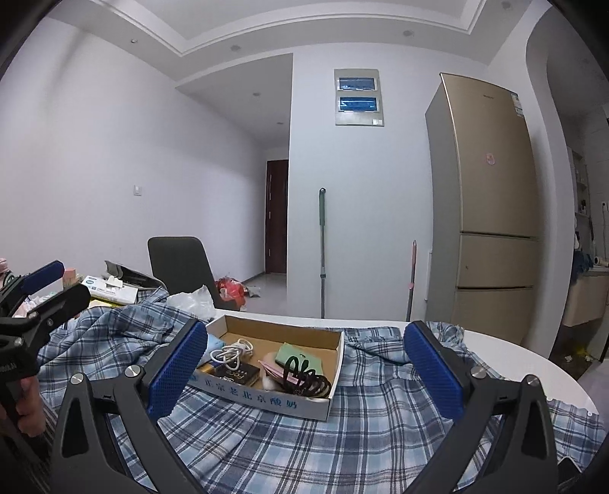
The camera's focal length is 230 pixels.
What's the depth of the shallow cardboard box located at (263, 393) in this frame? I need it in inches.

9.3 in.

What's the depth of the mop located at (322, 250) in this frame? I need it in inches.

58.9 in.

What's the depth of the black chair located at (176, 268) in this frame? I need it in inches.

40.0 in.

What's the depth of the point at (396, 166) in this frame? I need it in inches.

52.9 in.

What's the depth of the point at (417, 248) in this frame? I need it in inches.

53.7 in.

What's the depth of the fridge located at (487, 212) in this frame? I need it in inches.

31.7 in.

